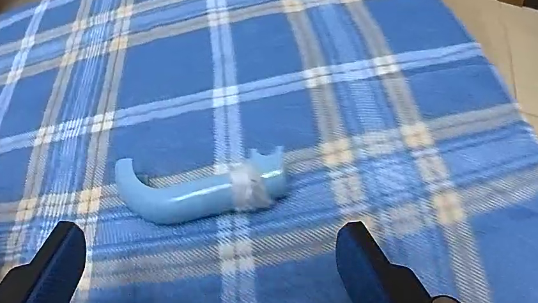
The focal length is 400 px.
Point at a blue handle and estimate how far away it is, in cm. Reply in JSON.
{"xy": [201, 190], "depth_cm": 14.8}
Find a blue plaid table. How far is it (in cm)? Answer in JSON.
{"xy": [351, 43], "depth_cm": 20.6}
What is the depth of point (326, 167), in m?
0.16
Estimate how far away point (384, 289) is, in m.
0.08
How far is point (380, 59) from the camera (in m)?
0.19
